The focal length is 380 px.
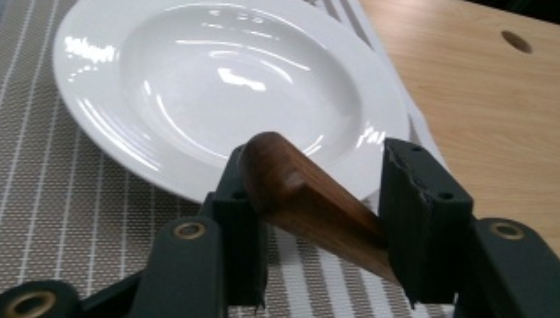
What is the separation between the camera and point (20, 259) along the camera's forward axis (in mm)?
165

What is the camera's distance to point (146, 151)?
0.180 m

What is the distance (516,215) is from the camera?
0.909 ft

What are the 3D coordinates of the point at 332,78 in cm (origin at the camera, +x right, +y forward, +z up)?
(4.0, 28.5, 6.0)

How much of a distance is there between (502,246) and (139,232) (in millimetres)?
164

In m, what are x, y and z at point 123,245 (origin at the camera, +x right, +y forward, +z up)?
(-0.073, 0.181, -0.041)

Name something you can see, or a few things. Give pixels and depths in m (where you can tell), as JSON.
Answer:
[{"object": "glossy white plate", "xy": [193, 72], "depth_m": 0.261}, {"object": "smooth rounded wooden handle", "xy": [308, 199]}]

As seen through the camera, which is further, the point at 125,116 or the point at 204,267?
the point at 125,116

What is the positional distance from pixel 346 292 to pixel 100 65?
176 millimetres

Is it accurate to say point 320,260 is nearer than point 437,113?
Yes

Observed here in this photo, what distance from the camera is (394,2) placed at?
1.518 ft

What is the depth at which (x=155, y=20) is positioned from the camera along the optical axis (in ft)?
0.830

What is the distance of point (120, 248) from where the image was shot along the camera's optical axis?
180 millimetres

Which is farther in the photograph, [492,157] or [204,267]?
[492,157]

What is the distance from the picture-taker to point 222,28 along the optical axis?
0.287 metres

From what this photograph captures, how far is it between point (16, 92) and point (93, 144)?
0.177 ft

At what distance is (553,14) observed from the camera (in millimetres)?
1435
